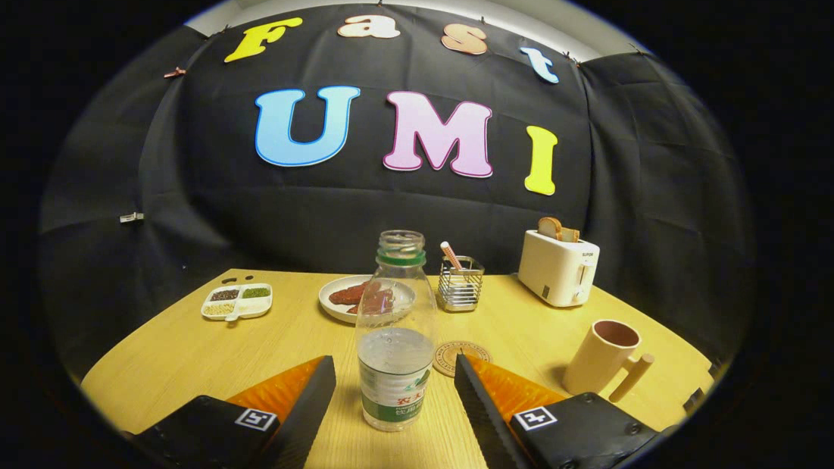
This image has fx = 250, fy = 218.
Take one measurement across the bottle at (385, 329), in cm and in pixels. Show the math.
Real size ≈ 5.1 cm
Opposite edges: (355, 328), (434, 332)
Apparent size = √((434 − 355)² + (332 − 328)²) = 79 px
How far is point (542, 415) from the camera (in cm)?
6.1
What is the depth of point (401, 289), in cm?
14.6
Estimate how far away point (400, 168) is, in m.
0.661
